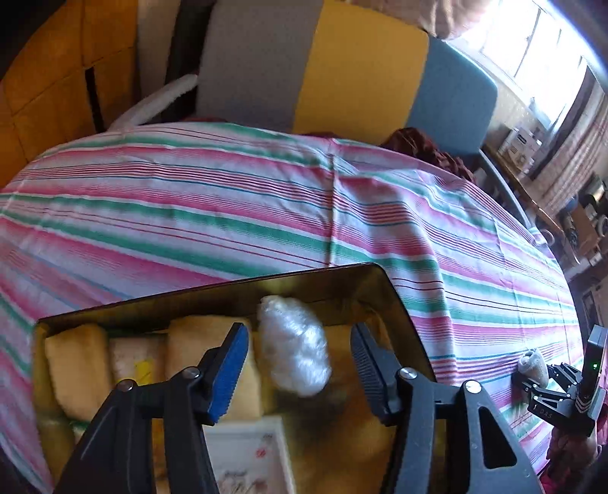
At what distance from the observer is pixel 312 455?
4.94 inches

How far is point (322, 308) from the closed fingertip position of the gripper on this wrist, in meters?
0.055

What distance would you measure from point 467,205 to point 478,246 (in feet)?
0.298

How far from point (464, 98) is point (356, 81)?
0.427 meters

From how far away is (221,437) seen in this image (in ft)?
0.278

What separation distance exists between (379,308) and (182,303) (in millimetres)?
136

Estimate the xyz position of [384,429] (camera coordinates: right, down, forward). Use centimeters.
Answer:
(6.6, 12.7, 13.9)

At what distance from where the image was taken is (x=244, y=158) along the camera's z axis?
10.81 inches

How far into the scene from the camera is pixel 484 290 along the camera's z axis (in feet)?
0.804

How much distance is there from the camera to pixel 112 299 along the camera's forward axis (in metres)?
0.157

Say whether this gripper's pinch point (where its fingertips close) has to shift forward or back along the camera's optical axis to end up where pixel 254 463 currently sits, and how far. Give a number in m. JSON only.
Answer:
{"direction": "back", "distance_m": 0.051}

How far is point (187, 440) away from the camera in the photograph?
0.044 metres

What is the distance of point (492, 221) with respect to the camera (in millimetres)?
327

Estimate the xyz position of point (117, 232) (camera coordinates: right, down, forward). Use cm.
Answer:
(-19.1, -3.4, 19.1)

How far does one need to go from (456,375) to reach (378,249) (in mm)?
153

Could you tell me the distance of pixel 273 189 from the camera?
0.251m

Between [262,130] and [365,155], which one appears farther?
[365,155]

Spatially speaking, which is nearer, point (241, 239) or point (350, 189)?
point (241, 239)

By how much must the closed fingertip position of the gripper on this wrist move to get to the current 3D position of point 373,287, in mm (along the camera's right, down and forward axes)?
(55, -18, 32)

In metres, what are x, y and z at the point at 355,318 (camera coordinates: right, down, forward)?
(0.046, 0.044, 0.185)

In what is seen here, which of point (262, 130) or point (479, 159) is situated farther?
point (479, 159)

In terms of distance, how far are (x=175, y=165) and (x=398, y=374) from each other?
0.314 meters

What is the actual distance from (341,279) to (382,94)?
2.488ft

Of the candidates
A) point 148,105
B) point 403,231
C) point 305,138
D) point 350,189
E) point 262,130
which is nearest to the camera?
point 403,231

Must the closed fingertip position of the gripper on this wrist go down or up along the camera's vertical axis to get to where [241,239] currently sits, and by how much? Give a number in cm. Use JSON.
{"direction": "up", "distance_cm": 5.8}

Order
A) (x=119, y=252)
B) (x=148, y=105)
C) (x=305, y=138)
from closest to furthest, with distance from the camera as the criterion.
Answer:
(x=119, y=252) < (x=305, y=138) < (x=148, y=105)

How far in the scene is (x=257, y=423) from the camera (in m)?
0.093
